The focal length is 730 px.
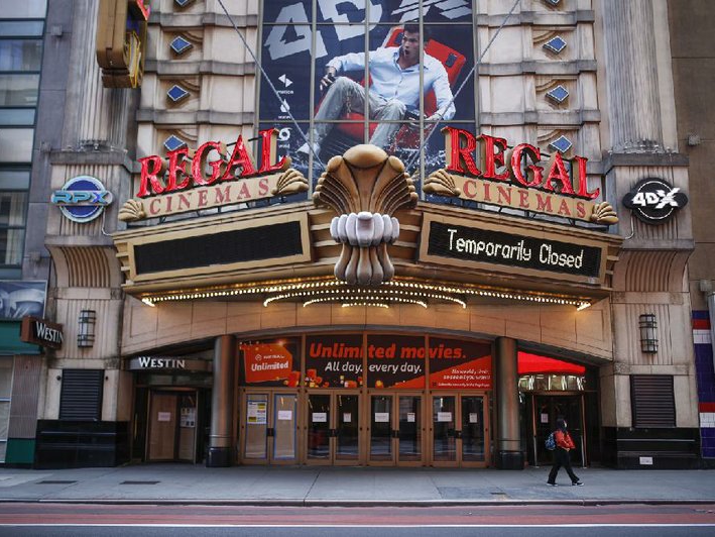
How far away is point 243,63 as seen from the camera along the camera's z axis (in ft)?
76.4

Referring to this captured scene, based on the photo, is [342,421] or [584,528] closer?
[584,528]

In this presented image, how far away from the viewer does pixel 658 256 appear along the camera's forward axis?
21.1 metres

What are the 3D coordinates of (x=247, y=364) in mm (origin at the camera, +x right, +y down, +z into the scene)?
(-3393, 2972, 22501)

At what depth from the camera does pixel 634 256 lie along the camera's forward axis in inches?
830

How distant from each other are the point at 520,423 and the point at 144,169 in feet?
43.8

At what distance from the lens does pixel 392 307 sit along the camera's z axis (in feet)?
71.3

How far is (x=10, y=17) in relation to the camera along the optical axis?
2331 centimetres

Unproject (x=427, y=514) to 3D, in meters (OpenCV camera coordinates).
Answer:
(1.30, 4.58, 13.63)

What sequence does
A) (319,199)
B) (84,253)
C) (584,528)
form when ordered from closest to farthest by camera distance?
(584,528), (319,199), (84,253)

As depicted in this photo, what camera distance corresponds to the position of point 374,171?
1538cm

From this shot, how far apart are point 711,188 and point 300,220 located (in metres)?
13.1

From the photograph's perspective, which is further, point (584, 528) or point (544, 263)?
point (544, 263)

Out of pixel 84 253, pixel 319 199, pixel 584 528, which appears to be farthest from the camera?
pixel 84 253

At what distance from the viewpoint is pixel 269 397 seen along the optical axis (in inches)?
876

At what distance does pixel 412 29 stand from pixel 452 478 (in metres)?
14.0

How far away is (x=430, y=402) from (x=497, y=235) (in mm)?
6889

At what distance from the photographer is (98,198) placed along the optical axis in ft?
69.8

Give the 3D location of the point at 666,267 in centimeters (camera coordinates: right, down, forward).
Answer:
(898, -1, 2133)

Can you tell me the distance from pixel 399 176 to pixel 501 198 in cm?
352

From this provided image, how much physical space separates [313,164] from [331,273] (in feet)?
22.6

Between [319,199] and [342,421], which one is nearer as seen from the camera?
[319,199]

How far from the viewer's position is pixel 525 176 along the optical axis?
62.8 ft
